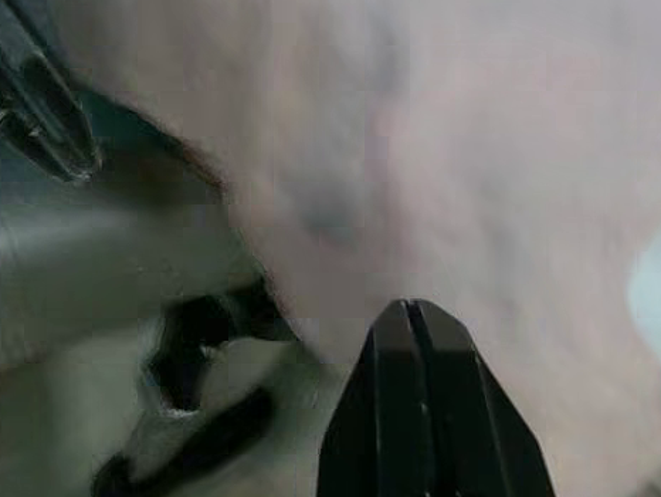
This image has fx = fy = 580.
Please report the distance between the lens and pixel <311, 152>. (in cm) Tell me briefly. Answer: Pixel <311, 152> is at a depth of 16.4 cm.
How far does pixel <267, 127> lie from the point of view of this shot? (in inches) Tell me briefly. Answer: Pixel <267, 127> lies at roughly 6.8 in from the camera.
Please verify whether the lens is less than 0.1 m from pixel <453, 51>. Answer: No
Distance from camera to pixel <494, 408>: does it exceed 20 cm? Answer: No
